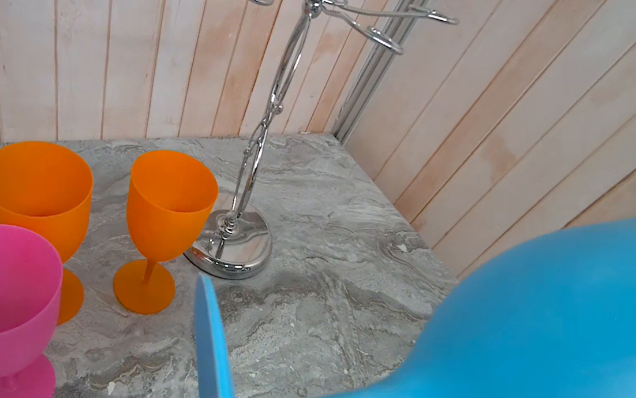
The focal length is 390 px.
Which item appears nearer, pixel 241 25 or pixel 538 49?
pixel 241 25

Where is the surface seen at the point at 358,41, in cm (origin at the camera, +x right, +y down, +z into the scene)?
(7.1, -29.7, 85.6)

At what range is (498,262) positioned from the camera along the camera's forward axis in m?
0.117

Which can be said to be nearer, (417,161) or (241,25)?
(241,25)

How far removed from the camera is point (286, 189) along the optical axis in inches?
28.16

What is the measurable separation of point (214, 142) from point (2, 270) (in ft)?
1.611

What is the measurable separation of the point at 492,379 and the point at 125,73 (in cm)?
62.6

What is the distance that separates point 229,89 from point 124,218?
1.076 ft

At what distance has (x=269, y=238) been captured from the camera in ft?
1.886

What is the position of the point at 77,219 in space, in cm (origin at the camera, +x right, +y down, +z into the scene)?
(-19.5, 1.5, 28.2)

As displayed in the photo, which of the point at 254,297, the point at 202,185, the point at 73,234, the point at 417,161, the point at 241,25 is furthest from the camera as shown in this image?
the point at 417,161

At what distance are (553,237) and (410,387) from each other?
0.054 metres

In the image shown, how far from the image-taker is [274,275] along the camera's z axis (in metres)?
0.556

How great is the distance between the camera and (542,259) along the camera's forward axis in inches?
4.30

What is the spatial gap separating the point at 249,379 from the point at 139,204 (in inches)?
9.11

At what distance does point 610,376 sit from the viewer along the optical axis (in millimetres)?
88

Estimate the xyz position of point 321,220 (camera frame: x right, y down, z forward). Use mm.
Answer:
(-1, 38, 698)

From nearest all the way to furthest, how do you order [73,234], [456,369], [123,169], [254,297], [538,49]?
[456,369], [73,234], [254,297], [123,169], [538,49]

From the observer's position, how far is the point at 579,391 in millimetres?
88

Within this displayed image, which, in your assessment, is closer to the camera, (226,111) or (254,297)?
(254,297)

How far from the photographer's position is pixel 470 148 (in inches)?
32.01

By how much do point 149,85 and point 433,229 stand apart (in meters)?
0.618

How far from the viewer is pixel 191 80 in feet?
2.159
